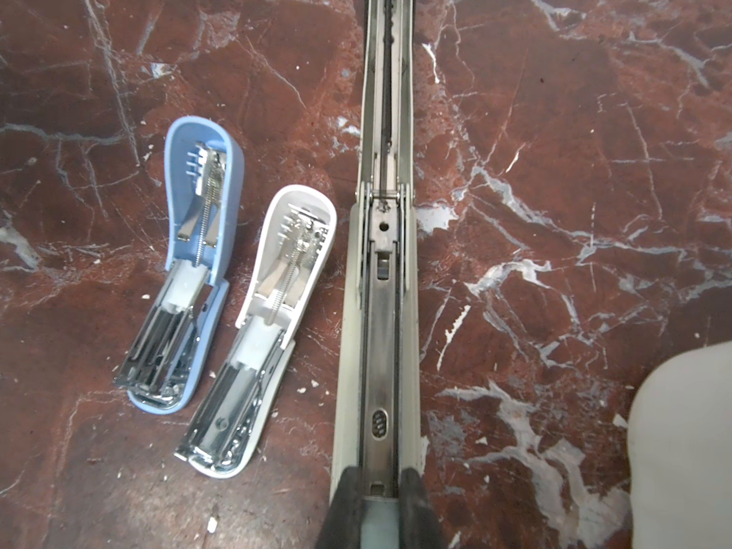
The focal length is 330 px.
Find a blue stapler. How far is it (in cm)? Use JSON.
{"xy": [204, 161], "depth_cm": 13.0}
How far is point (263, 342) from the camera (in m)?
0.132
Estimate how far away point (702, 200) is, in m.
0.168
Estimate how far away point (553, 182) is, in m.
0.170
